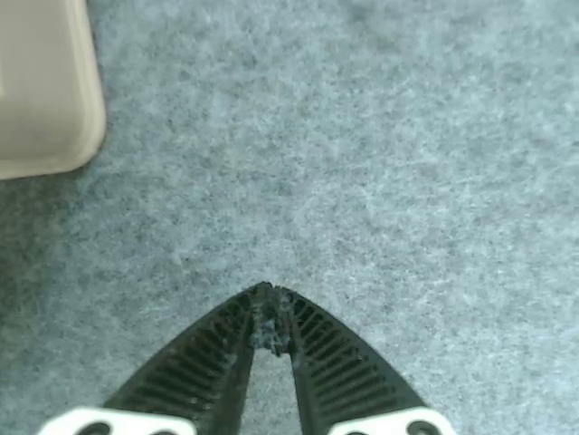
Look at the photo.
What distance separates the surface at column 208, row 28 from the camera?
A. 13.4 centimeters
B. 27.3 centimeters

A

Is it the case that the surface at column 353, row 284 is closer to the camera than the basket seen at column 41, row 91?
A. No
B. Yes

A

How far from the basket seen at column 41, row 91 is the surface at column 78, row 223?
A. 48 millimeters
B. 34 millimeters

A

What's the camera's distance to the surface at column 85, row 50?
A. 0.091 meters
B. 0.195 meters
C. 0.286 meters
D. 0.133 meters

D

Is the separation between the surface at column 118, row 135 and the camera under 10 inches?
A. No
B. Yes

B

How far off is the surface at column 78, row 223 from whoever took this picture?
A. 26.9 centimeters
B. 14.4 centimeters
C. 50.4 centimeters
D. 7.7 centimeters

B

